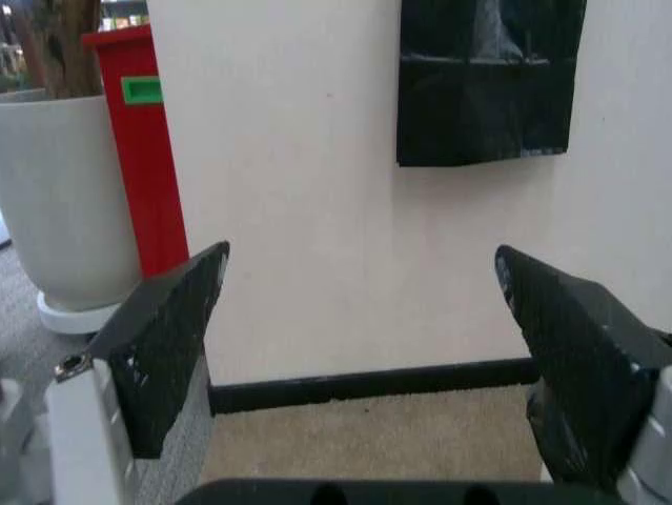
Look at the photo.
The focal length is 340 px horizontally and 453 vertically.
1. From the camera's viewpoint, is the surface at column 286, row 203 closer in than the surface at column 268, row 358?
Yes
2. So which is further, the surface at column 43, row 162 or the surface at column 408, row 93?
The surface at column 43, row 162, I'd say.
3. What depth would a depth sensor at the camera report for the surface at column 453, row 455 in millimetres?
It's about 660 millimeters away.
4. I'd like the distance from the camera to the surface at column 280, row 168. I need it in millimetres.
Depth: 604 millimeters.
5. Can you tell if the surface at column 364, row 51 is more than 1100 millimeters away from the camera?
No
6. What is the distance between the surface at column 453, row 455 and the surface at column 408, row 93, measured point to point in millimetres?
Around 512 millimeters, point to point.
